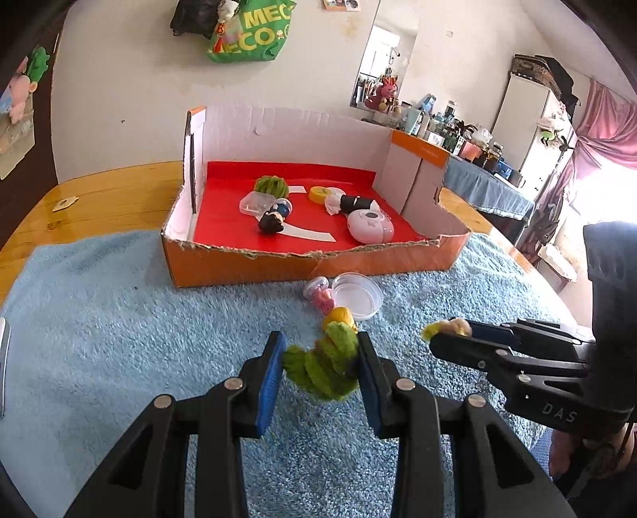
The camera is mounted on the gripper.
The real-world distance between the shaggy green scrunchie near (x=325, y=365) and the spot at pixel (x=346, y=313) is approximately 2 inches.
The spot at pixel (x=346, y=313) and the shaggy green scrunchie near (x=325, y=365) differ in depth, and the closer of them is the shaggy green scrunchie near (x=325, y=365).
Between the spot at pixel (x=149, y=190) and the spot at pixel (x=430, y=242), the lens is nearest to the spot at pixel (x=430, y=242).
